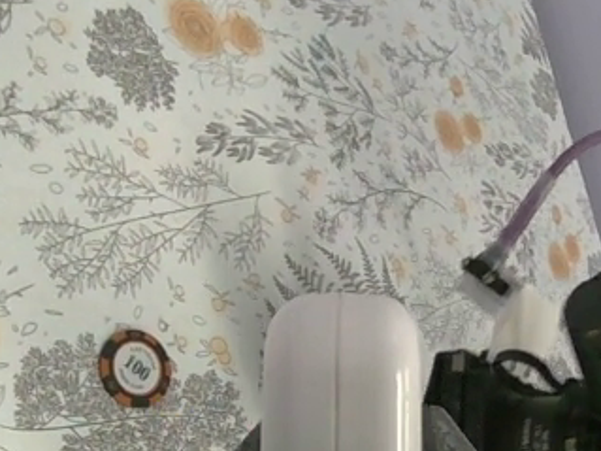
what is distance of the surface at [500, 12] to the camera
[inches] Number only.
33.1
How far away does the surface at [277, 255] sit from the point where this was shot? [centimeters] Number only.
50.8
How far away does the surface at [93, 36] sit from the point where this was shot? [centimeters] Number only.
46.5
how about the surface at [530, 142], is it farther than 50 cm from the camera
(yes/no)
yes
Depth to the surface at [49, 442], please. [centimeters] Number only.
36.9
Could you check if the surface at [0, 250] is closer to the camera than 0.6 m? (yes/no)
yes
